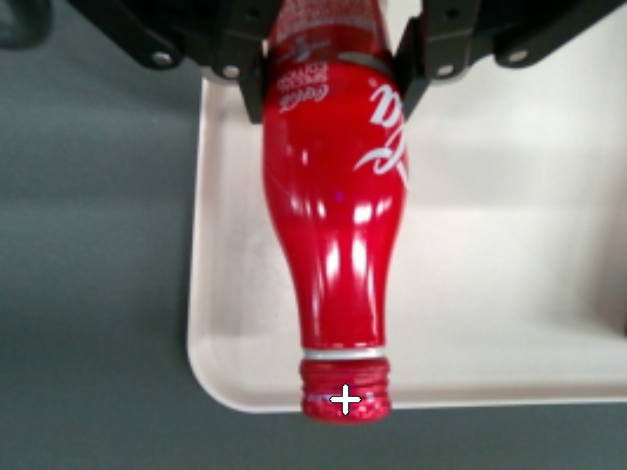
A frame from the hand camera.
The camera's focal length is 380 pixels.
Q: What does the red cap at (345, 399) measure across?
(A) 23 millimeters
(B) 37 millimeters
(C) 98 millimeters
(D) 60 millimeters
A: A
